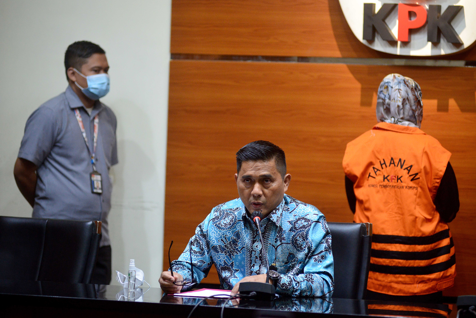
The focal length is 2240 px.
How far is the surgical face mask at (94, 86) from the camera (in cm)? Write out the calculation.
Edges: (74, 83), (109, 83)
Real size ≈ 14.8 cm
Size in pixels = 109 − 74 = 35 px
Distance = focal length × real size ÷ size in pixels = 2240 × 14.8 ÷ 35 = 947.2 cm
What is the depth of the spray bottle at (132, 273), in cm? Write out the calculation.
Edges: (131, 259), (131, 291)
Real size ≈ 10.1 cm
Size in pixels = 291 − 259 = 32 px
Distance = focal length × real size ÷ size in pixels = 2240 × 10.1 ÷ 32 = 707.0 cm
